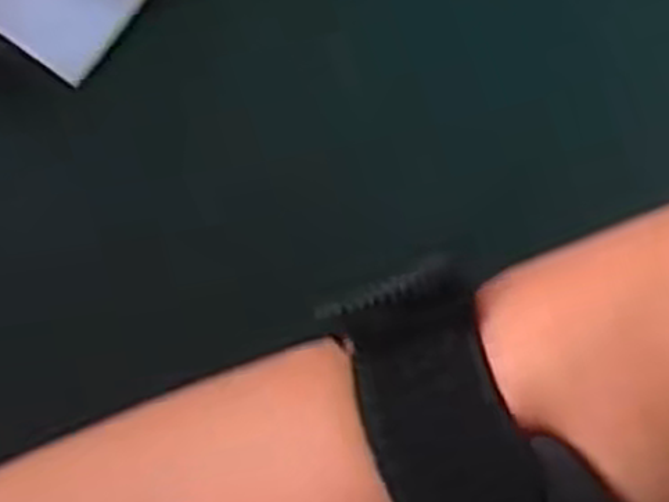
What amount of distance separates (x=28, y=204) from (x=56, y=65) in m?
0.030

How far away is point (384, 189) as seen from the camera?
11.03 inches

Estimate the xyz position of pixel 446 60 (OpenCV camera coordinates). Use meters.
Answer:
(0.030, -0.050, 0.286)

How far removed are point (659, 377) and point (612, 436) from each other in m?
0.010

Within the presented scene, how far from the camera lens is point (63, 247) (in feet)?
0.805

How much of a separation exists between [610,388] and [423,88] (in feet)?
0.478

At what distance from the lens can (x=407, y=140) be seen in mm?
283

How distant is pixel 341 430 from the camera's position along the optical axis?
169 millimetres

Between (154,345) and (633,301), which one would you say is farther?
(154,345)

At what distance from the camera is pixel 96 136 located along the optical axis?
0.811 ft

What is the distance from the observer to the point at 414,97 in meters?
0.284

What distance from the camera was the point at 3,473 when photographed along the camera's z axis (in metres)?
0.195

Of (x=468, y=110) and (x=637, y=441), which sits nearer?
(x=637, y=441)

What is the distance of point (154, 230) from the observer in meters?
0.255

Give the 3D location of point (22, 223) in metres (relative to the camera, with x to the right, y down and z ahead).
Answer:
(-0.066, -0.006, 0.242)

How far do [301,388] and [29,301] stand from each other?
0.090 meters

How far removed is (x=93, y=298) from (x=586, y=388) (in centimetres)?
12.8

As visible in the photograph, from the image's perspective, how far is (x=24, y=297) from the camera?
0.792ft

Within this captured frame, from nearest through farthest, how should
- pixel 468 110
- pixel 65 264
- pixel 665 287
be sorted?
pixel 665 287 < pixel 65 264 < pixel 468 110

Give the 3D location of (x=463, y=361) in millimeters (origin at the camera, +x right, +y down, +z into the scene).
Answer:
(19, 16, 163)

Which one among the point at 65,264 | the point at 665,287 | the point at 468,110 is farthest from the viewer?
the point at 468,110
